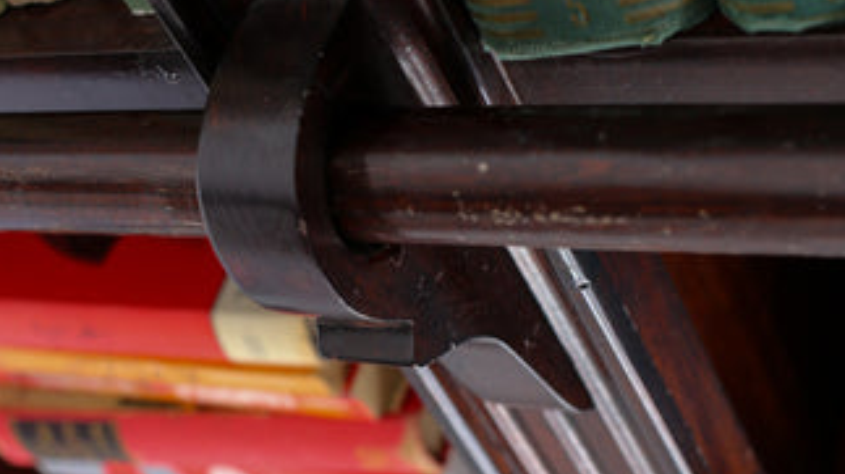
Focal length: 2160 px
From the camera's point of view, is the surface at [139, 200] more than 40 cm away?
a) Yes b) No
a
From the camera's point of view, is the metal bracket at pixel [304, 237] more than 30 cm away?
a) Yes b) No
a
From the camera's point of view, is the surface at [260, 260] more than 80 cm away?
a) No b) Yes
a
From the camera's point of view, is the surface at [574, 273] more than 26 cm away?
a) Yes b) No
a
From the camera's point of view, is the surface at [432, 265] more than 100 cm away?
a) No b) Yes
a
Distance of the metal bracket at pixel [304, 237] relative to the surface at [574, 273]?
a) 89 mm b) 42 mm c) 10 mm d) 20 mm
a
